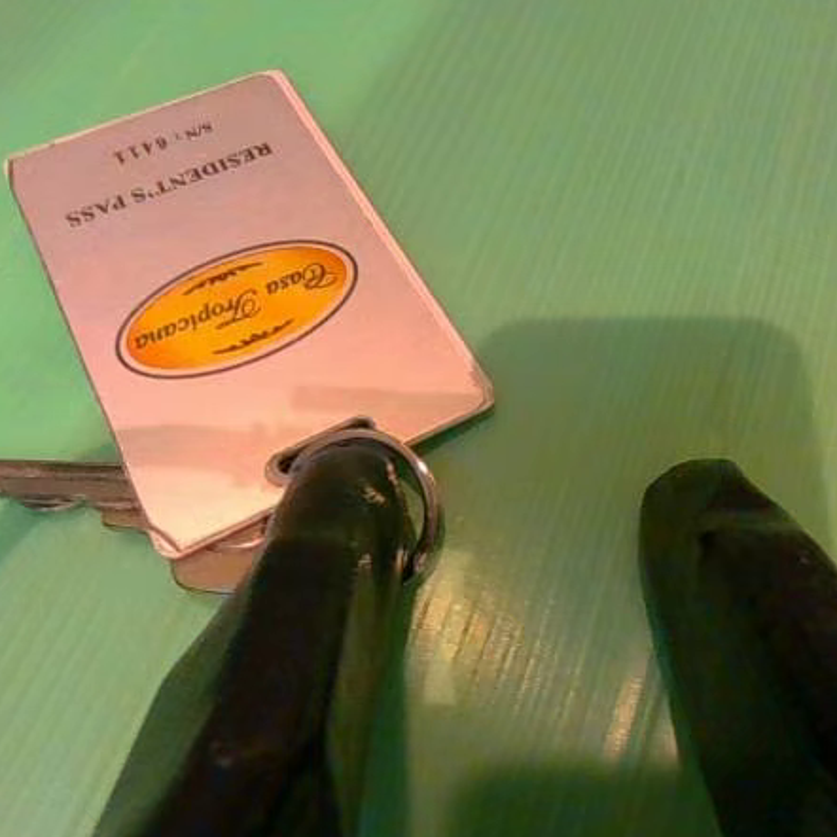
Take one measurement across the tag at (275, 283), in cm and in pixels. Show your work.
Real size ≈ 5.1 cm
Edge pixels: (84, 361), (391, 237)
Apparent size = √((391 - 84)² + (361 - 237)²) = 331 px
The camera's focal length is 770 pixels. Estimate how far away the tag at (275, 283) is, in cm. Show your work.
Distance = focal length · real size / apparent size = 770 · 5.1 / 331 = 11.9 cm
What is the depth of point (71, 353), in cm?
12.1
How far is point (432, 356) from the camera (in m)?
0.114
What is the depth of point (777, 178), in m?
0.130
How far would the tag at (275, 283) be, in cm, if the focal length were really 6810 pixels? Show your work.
Distance = focal length · real size / apparent size = 6810 · 5.1 / 331 = 104.9 cm
